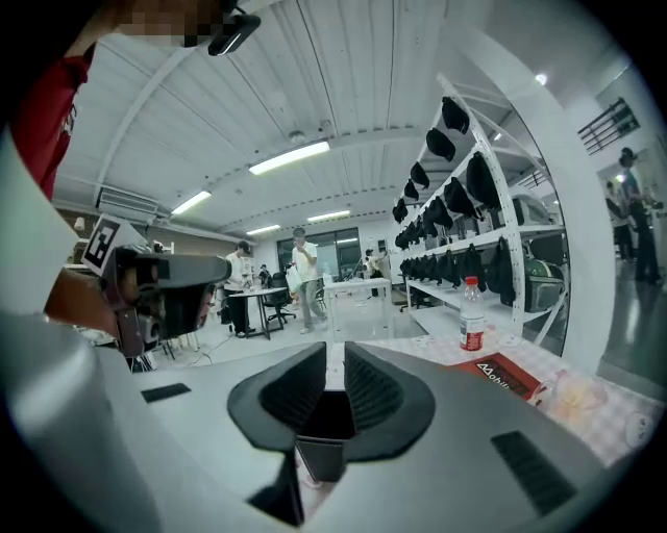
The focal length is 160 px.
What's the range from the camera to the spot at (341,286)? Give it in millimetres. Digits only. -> 2025
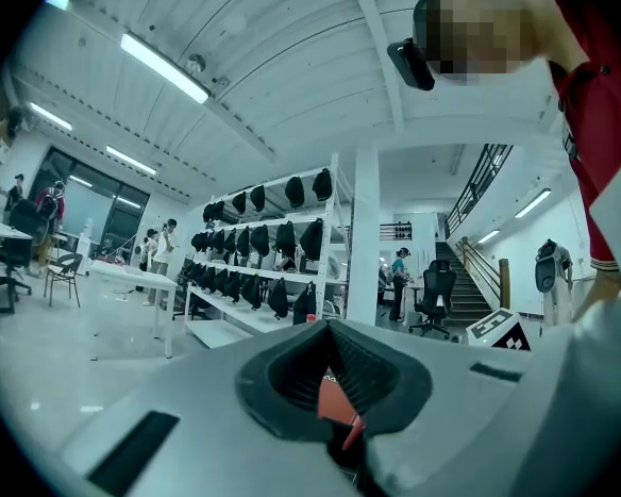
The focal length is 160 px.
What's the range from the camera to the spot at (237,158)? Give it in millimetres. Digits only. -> 2626
